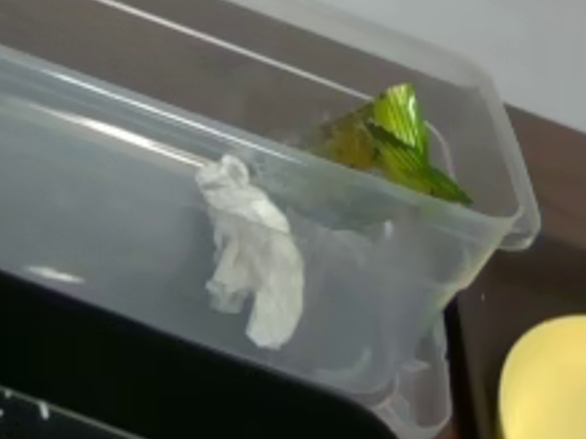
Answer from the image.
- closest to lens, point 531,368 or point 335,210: point 335,210
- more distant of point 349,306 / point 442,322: point 442,322
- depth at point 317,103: 39.2cm
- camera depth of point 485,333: 40.9cm
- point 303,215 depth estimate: 28.4cm
